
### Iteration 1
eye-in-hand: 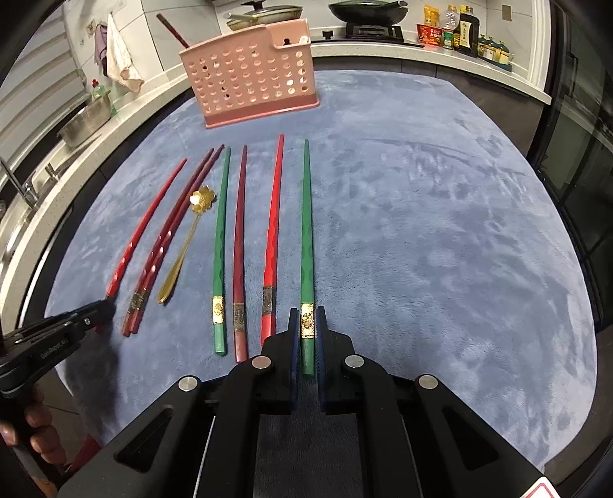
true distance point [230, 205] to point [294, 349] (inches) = 6.3
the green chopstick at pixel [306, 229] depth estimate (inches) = 6.9
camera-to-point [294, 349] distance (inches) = 3.4

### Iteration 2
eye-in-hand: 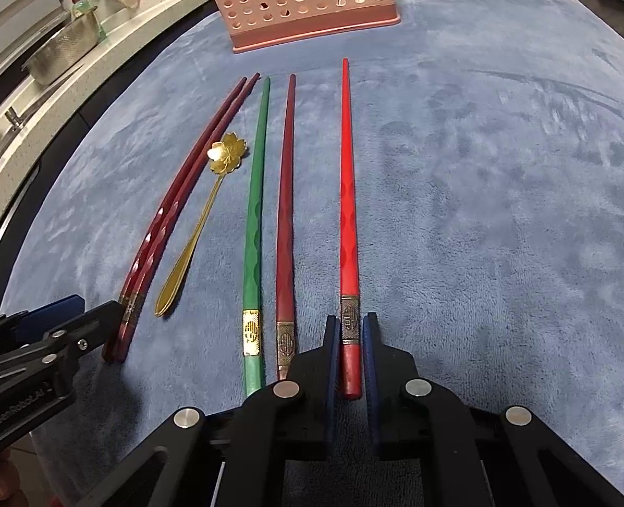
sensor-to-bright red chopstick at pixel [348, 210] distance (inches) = 5.9
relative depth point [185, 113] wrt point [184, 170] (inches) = 2.1
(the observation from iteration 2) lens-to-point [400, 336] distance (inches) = 4.6
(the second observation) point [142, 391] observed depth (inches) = 5.3

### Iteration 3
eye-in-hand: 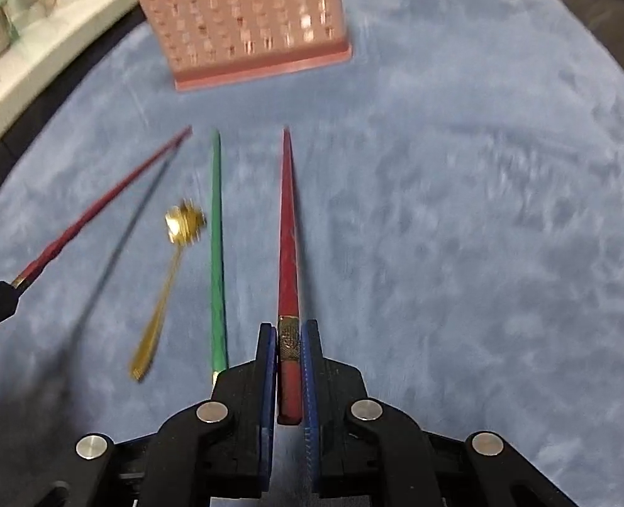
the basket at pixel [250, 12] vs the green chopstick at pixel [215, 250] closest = green chopstick
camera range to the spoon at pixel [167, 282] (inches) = 9.2
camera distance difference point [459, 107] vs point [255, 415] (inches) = 7.8

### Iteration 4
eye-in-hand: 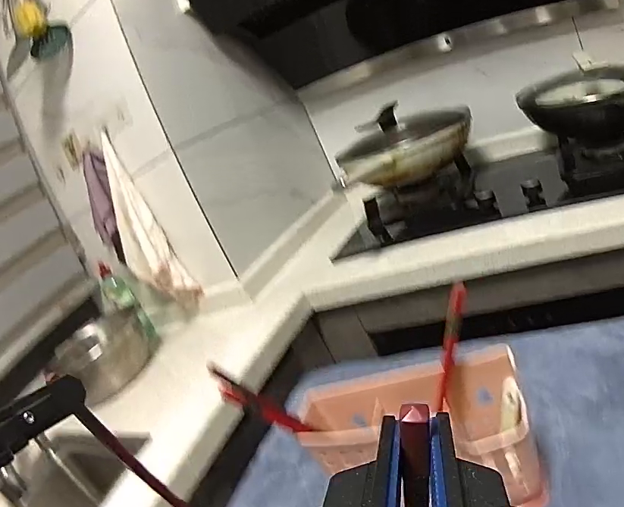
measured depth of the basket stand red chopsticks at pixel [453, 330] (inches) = 13.6
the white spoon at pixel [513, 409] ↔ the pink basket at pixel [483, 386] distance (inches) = 1.3

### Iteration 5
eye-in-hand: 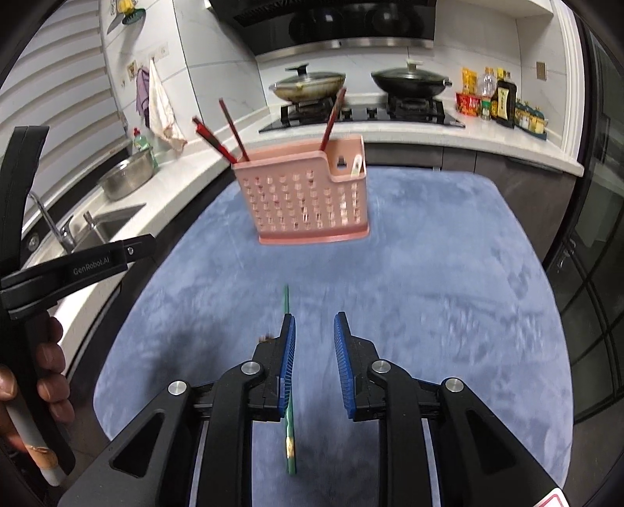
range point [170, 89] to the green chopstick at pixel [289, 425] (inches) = 41.6
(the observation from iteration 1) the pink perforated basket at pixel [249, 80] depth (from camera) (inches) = 10.2
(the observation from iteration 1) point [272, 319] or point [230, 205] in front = point [272, 319]
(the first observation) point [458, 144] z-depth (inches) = 8.7
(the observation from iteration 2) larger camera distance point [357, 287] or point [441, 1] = point [441, 1]
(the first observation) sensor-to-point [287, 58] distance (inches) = 9.2
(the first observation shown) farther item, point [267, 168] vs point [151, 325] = point [267, 168]
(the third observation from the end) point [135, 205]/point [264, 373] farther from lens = point [135, 205]
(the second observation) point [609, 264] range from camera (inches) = 3.9
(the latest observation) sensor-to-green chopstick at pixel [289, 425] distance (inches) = 7.9
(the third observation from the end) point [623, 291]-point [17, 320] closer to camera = point [623, 291]
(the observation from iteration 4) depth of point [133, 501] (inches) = 21.0
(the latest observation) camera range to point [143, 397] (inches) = 9.1
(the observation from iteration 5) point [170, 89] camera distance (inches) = 24.3
